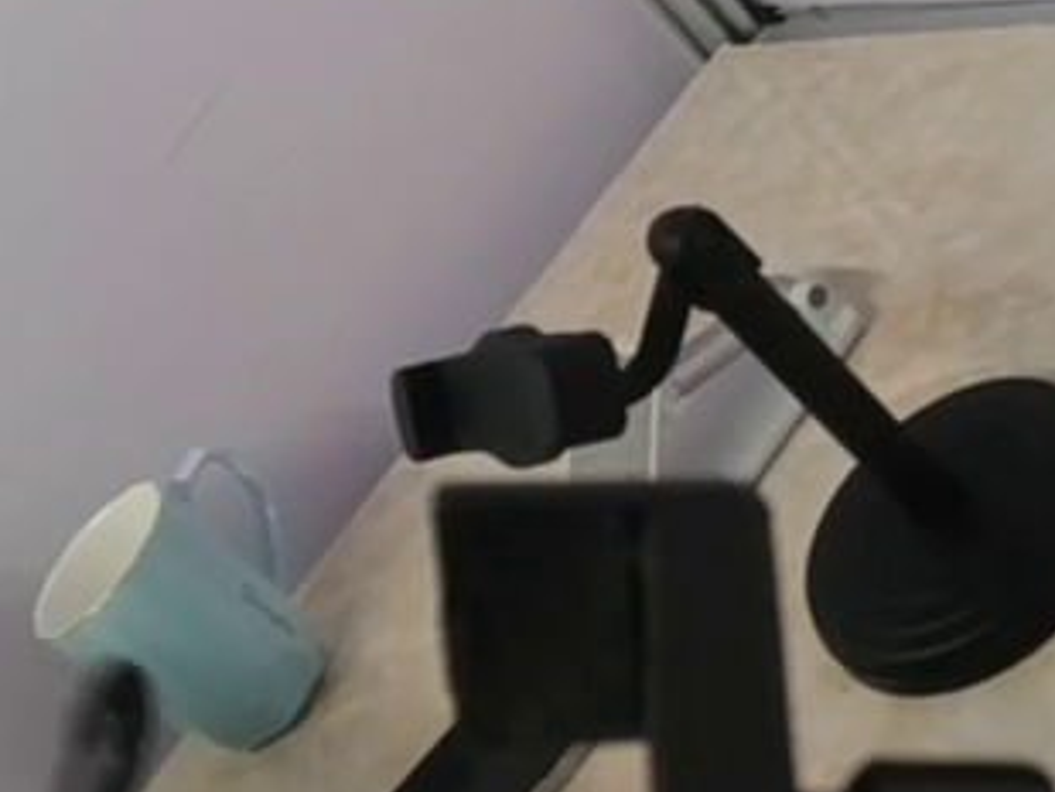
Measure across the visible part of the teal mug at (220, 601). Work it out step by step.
Physical size ≈ 12.4 cm
Endpoints: (93, 518), (324, 670)
Apparent size = √((324 − 93)² + (670 − 518)²) = 277 px
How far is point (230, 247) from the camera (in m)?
0.860
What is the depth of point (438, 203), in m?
0.913
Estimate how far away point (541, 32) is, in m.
0.932
